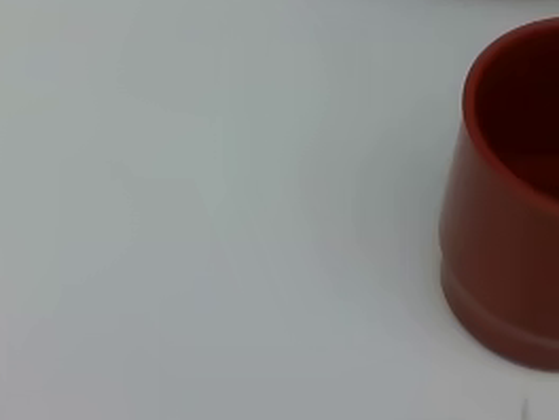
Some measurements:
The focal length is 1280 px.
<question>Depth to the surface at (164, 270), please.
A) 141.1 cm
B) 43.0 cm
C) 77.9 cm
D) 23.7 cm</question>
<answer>B)</answer>
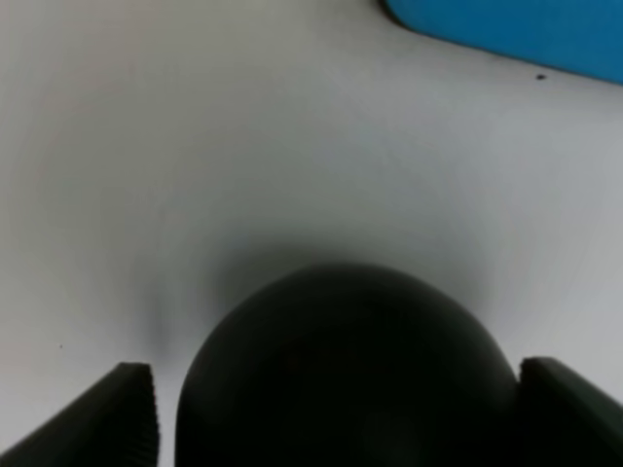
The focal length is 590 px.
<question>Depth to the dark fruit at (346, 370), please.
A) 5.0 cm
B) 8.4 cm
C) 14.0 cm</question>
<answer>B)</answer>
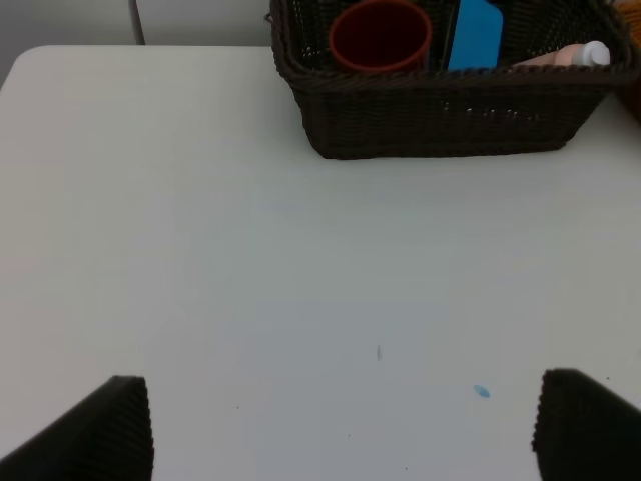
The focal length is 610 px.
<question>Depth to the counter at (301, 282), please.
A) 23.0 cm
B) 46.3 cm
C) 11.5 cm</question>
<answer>B)</answer>
